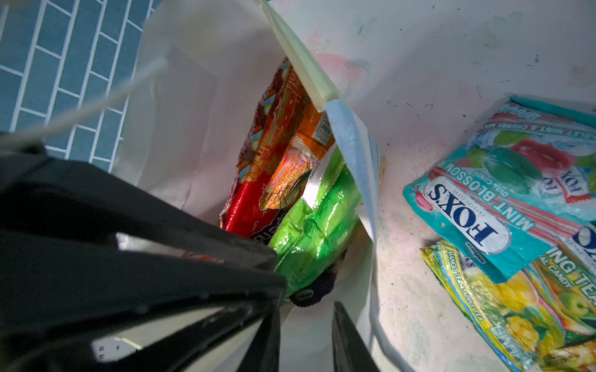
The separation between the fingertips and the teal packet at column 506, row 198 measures 238 millimetres.
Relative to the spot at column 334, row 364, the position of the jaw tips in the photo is higher.
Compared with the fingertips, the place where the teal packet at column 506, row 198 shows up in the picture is higher.
